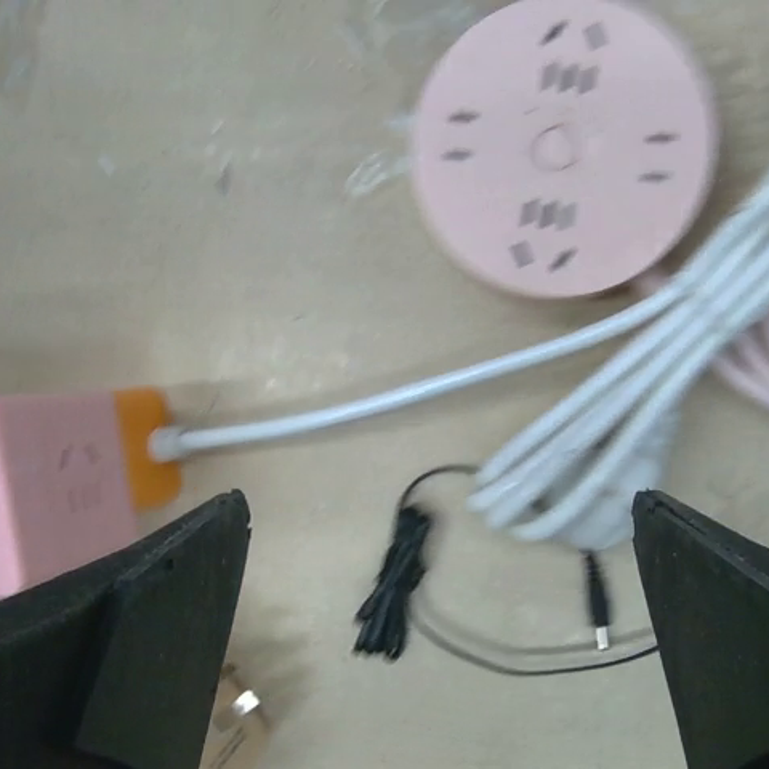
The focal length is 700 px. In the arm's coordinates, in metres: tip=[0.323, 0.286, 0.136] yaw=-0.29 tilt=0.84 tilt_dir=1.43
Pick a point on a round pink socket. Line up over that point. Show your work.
Round pink socket: pixel (604, 127)
Spot straight below the gripper: (495, 468)
Error right in the image: about 0.039 m
Error up in the image: about 0.115 m
Image right, in the arm's axes = (cos(yaw), sin(yaw)) = (cos(-0.29), sin(-0.29)) = (0.958, -0.286)
Image up, in the arm's axes = (-sin(yaw), cos(yaw)) = (0.286, 0.958)
Move = error right * image right + error up * image up = 0.039 * (0.958, -0.286) + 0.115 * (0.286, 0.958) = (0.070, 0.099) m
Target = tip + move = (0.323, 0.286) + (0.070, 0.099) = (0.393, 0.385) m
Distance to move = sqrt(0.070^2 + 0.099^2) = 0.121 m
Lined up already (within 0.02 m)? 0.121 >= 0.02, so no
